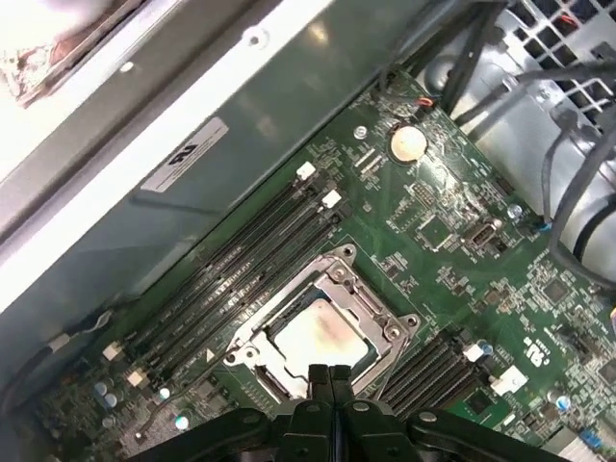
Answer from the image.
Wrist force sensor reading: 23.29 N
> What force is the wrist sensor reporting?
23.29 N
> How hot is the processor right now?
I can't tell its temperature from a photo.
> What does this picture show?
A black gripper reaches over a green circuit board inside a metal computer case, with a processor in its socket and memory slots on either side.
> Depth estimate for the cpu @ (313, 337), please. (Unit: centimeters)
around 21.7 cm
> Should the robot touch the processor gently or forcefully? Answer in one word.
Gently
